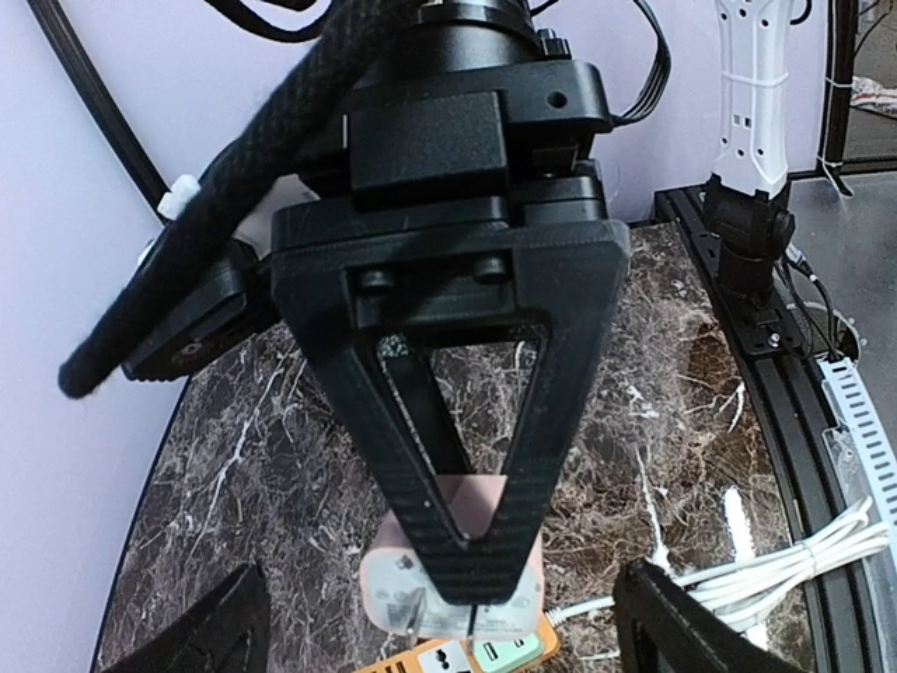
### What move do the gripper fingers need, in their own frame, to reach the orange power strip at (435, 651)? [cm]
0.5 cm left, 24.2 cm down and 11.8 cm forward

